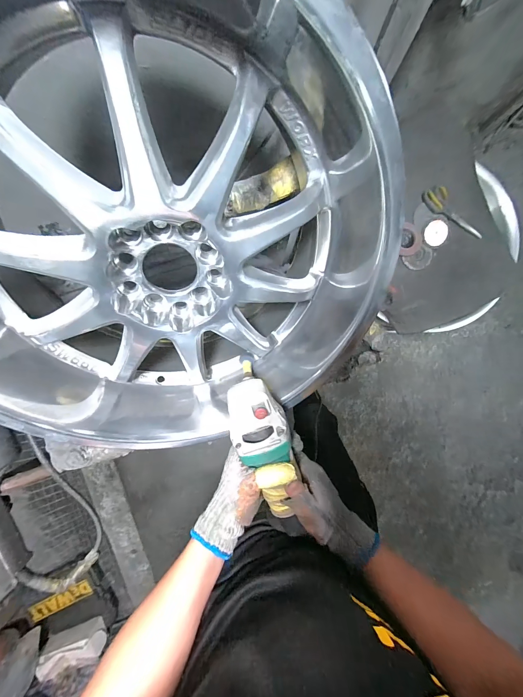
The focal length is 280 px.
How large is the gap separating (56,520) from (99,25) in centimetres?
154.3

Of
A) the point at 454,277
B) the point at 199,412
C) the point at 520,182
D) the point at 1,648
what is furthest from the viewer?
the point at 520,182

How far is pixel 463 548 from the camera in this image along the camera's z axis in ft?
3.91

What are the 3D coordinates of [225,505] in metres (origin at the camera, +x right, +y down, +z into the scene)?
(-0.046, 0.198, 0.358)

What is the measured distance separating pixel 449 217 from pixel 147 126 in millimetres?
807

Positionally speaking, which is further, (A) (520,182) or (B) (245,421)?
(A) (520,182)

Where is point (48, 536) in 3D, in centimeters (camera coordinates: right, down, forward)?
(-86.9, 76.7, 115.1)

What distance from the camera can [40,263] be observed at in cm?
27.4

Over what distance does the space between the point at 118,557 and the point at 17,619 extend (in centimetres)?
36.9

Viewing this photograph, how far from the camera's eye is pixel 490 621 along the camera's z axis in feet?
3.74

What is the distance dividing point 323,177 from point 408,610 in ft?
1.69

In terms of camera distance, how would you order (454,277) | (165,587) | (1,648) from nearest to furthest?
(165,587), (454,277), (1,648)

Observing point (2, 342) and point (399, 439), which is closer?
point (2, 342)

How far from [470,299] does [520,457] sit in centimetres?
85.4

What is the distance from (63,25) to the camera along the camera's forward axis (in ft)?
0.75

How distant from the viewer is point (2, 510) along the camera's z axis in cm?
45.4

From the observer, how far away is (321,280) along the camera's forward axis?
41.9cm

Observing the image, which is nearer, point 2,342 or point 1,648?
point 2,342

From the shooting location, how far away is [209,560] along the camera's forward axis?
345mm

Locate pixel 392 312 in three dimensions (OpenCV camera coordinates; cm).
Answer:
(36.1, -9.8, 78.0)

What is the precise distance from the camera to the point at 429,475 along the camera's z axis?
119.7 centimetres

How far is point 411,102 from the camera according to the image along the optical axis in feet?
2.42

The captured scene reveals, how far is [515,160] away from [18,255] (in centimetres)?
162.8
